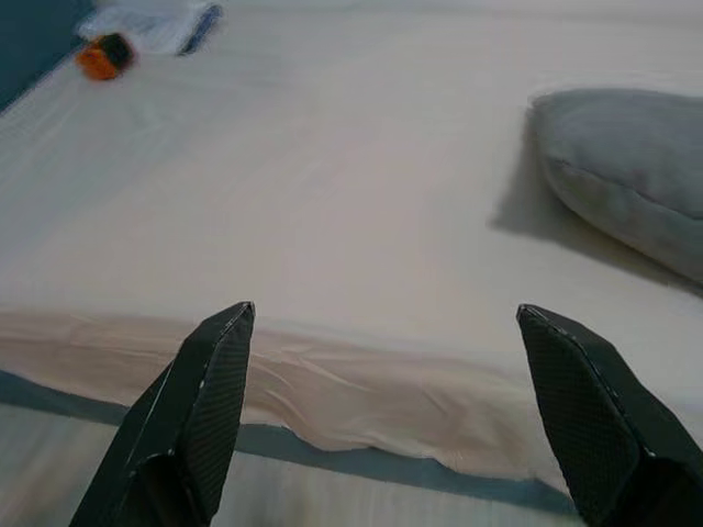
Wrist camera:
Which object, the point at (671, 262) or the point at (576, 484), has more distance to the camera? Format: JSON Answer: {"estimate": "point at (671, 262)"}
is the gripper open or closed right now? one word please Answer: open
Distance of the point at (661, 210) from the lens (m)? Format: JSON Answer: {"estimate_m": 0.378}
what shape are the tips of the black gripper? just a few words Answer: pointed, like wedges
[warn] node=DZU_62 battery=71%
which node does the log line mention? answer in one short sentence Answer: the log line mentions node DZU_62.
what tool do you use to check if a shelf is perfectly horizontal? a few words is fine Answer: a spirit level
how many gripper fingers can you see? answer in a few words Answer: two fingers
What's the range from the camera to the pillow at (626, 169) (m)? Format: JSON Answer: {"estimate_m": 0.371}
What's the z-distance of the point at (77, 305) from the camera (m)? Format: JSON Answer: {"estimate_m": 0.514}
